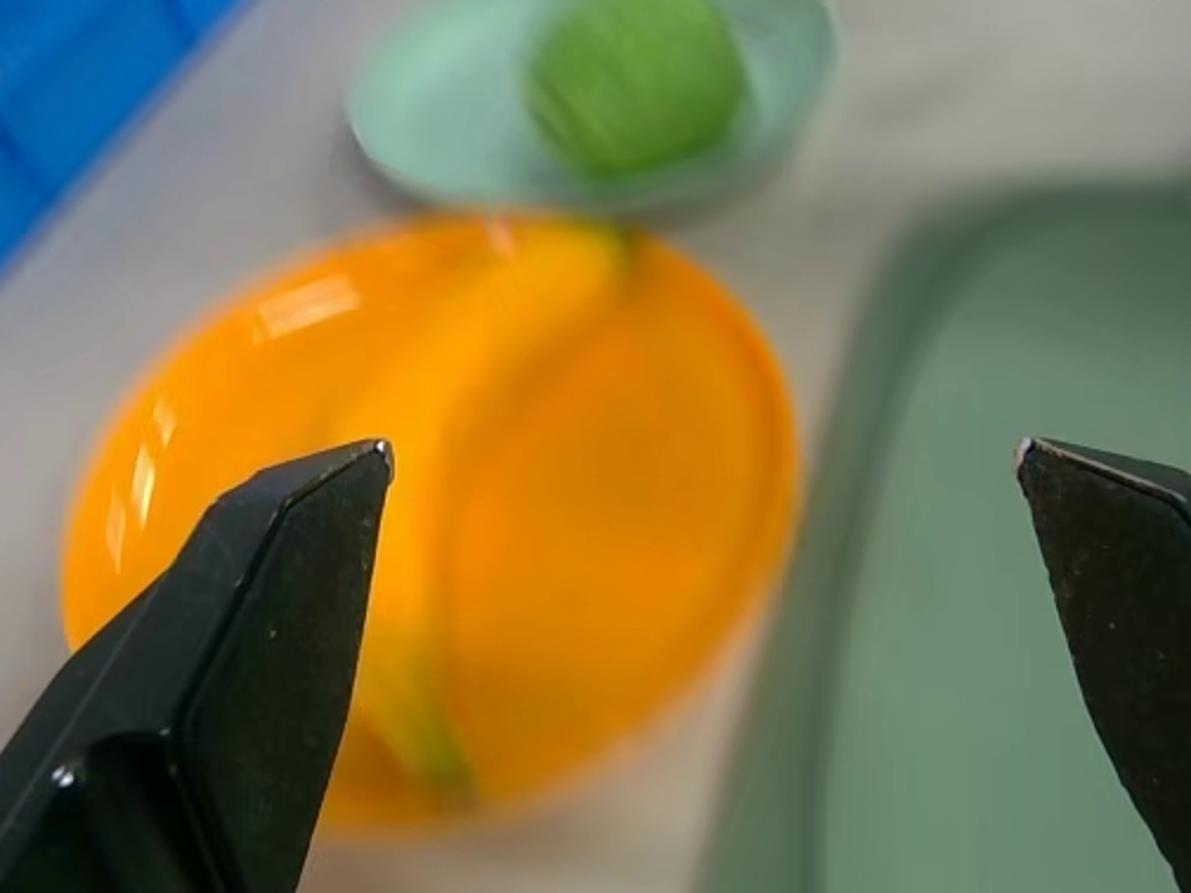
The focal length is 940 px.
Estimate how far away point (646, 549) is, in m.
0.239
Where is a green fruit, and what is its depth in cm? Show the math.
Pixel: (639, 74)
Endpoints: (531, 108), (735, 40)
Size in pixels = √((735 − 531)² + (108 − 40)²) = 215 px
Actual size ≈ 7.2 cm
Depth = focal length × actual size / size in pixels = 940 × 7.2 / 215 = 31.5 cm
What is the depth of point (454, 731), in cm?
21.1
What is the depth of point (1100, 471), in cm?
9.0
